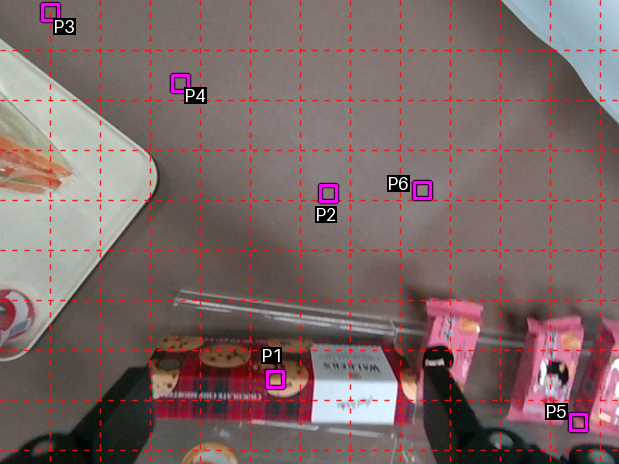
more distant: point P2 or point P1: Point P2.
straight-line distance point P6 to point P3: 41.7 centimeters.
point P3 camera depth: 44.7 centimeters.
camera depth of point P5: 49.4 centimeters.
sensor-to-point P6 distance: 49.9 centimeters.
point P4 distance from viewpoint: 46.5 centimeters.
